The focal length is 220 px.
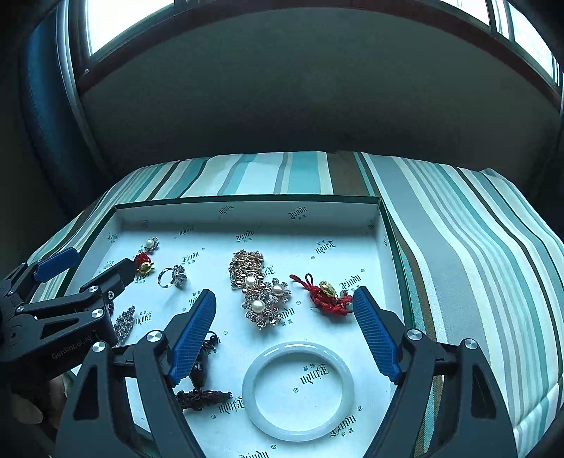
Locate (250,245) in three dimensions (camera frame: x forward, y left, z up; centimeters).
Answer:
(19.9, 3.2, -0.9)

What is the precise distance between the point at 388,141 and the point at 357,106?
0.140 metres

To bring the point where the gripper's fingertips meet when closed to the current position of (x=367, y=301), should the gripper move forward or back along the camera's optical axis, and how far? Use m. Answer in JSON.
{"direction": "back", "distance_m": 0.036}

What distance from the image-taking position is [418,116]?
1.472 ft

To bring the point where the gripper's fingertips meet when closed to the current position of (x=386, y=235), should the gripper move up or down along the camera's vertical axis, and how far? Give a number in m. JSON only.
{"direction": "up", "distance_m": 0.036}

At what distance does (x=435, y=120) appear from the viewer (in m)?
0.441

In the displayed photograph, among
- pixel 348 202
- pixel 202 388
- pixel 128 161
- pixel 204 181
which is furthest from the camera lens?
pixel 128 161

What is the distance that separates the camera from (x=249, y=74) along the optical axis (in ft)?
1.417

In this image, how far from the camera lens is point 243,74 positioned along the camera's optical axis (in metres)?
0.430

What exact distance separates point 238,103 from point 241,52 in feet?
0.482

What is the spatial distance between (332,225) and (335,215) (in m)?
0.011

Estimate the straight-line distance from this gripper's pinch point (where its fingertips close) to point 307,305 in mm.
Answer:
33

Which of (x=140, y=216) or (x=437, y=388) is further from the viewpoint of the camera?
(x=140, y=216)

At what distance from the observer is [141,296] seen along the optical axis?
167 mm

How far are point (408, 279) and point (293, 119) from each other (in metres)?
0.508

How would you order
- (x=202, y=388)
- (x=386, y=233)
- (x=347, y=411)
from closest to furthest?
(x=347, y=411) < (x=202, y=388) < (x=386, y=233)

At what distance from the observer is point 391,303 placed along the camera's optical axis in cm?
13.5

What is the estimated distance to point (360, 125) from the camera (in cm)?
50.8

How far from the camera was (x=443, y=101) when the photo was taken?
1.293ft

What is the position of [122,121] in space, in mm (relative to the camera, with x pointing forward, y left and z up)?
(508, 565, 397)

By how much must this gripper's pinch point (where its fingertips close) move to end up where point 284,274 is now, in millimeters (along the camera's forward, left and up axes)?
(44, 1, 5)

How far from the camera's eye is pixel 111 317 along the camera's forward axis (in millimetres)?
150

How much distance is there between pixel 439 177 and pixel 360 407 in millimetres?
355

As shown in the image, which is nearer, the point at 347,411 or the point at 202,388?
the point at 347,411

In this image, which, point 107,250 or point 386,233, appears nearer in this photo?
point 386,233

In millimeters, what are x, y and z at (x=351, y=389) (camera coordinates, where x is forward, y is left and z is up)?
(99, -39, -91)

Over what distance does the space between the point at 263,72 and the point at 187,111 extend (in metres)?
0.252
